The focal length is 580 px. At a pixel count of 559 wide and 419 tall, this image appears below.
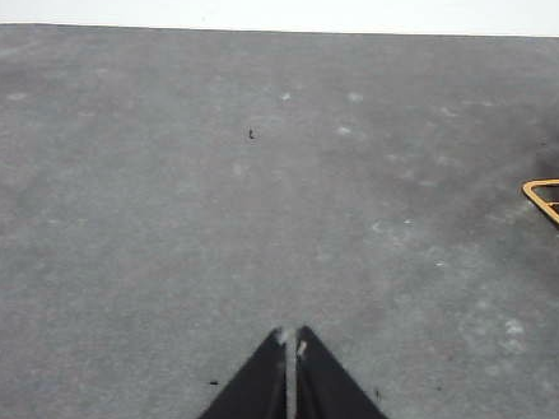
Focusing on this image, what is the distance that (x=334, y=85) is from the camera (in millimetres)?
548

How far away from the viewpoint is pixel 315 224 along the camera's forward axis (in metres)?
0.359

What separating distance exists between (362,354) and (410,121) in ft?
0.878

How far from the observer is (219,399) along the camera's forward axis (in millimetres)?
92

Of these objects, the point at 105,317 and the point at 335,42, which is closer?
the point at 105,317

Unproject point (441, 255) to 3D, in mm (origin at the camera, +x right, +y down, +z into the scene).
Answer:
(95, 27, 336)

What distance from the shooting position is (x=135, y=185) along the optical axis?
0.393 m

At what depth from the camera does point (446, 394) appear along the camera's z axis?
10.00 inches

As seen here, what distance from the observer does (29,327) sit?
0.283 metres

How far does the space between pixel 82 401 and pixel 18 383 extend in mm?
32

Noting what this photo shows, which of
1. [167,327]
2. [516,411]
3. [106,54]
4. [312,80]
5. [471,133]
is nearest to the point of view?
[516,411]

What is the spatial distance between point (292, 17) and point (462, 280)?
0.450m

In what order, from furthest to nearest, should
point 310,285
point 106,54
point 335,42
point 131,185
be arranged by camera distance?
point 335,42, point 106,54, point 131,185, point 310,285

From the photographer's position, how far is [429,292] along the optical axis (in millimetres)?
309

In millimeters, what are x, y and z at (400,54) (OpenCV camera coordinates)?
(132, -169, 627)

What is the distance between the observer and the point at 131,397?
0.250 m

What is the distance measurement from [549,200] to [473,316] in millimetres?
137

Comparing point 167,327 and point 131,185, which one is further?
point 131,185

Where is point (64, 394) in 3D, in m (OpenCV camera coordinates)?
(-0.092, 0.079, 0.252)

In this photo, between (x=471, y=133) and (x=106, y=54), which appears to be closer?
(x=471, y=133)

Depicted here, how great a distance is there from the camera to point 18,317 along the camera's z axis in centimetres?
28.9

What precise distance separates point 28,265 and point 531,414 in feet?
0.862

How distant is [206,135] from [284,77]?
0.468ft
